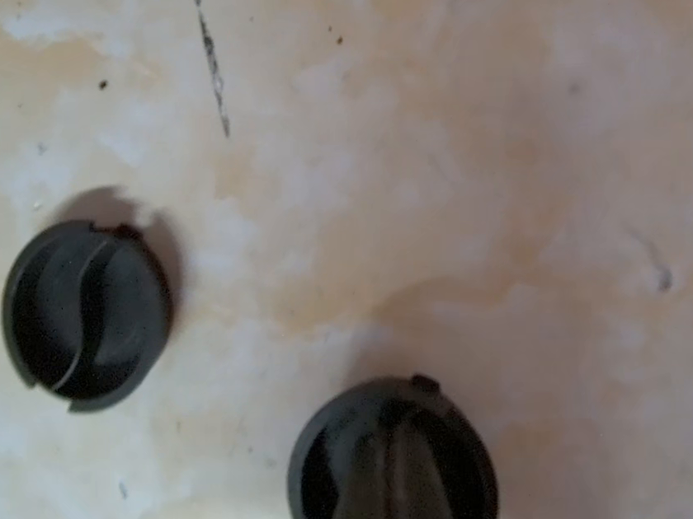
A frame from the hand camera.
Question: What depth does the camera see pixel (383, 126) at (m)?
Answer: Pixel (383, 126) lies at roughly 0.112 m from the camera.

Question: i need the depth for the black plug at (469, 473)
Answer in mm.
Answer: Seen from the camera, the black plug at (469, 473) lies at a depth of 109 mm.

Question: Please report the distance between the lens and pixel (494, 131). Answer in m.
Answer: Relative to the camera, pixel (494, 131) sits at a depth of 0.107 m.

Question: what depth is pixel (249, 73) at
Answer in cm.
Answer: The z-distance from the camera to pixel (249, 73) is 11.7 cm.

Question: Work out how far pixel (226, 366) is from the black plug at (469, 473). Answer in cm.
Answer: The Euclidean distance from pixel (226, 366) to the black plug at (469, 473) measures 5.3 cm.

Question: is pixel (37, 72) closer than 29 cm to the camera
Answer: Yes

